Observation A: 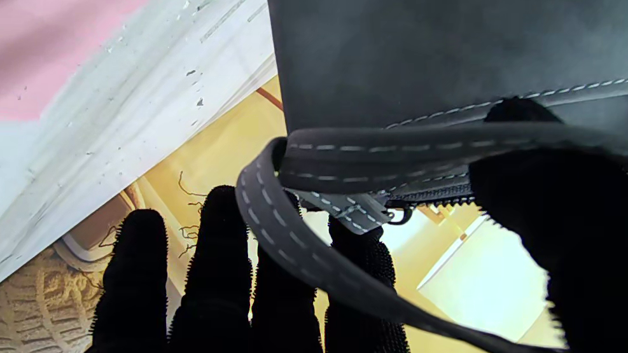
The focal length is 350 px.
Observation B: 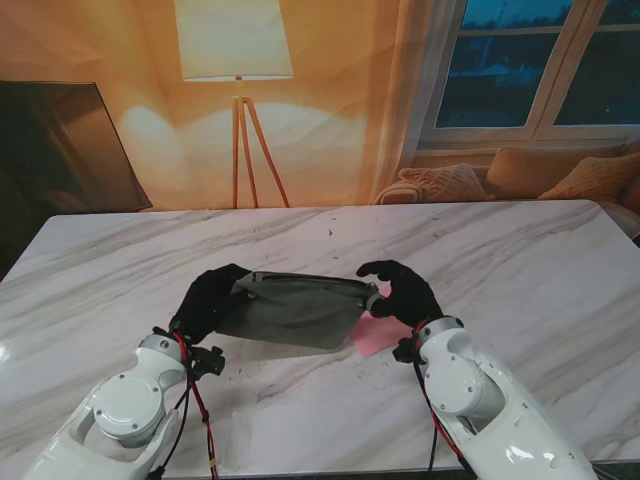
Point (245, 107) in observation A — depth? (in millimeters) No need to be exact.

565

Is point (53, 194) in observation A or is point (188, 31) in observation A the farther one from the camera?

point (53, 194) in observation A

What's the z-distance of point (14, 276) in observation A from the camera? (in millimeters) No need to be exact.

430

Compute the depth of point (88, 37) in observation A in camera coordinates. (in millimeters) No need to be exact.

192

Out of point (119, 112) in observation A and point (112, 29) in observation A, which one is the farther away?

point (119, 112) in observation A

